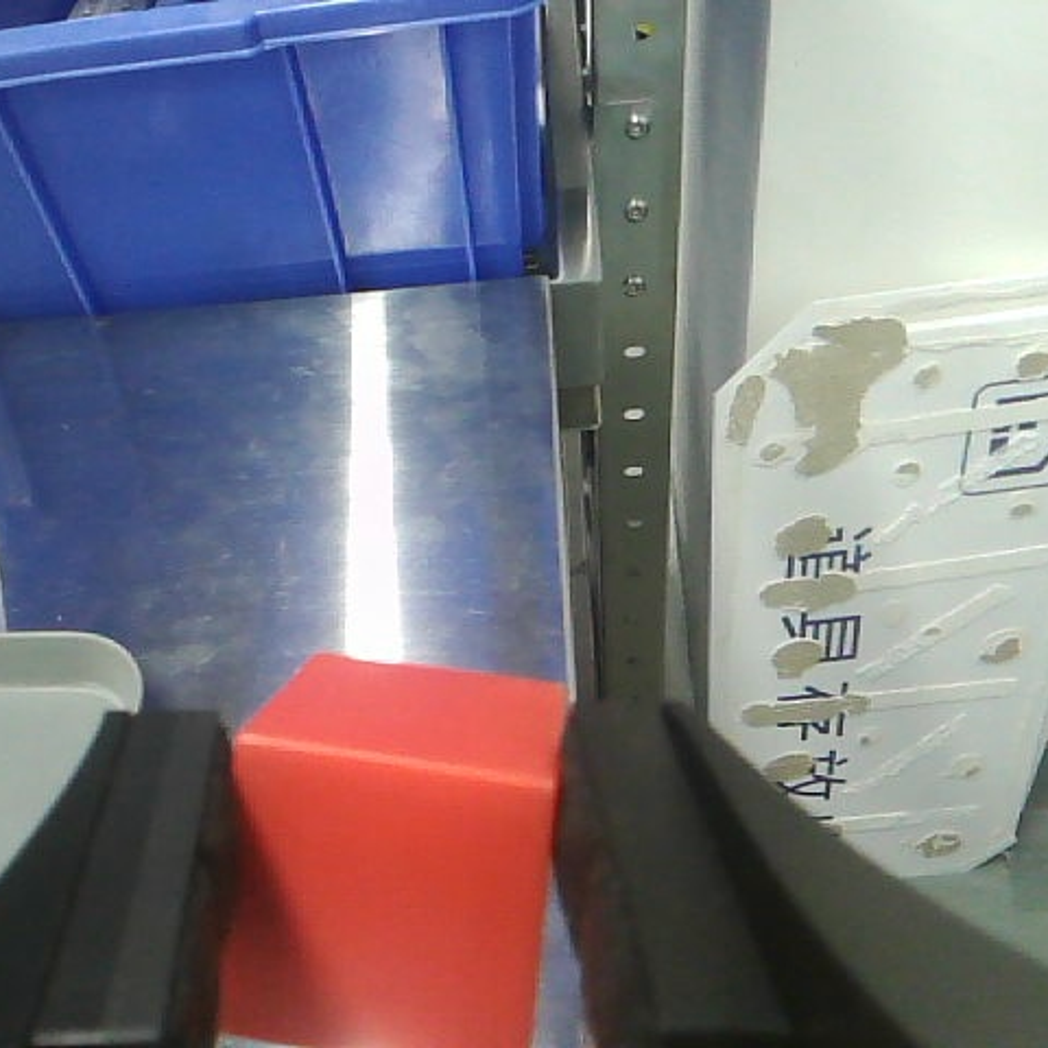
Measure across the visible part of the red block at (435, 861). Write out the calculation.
Actual span: about 3.0 cm
Edge pixels: (244, 843), (548, 873)
Span in the image = sqrt((548 - 244)^2 + (873 - 843)^2) = 305 px
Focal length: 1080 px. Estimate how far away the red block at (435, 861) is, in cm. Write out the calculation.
Distance = focal length * actual span / span in the image = 1080 * 3.0 / 305 = 10.6 cm
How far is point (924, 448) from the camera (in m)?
0.78
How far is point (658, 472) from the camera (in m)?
0.74
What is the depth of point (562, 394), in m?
0.56
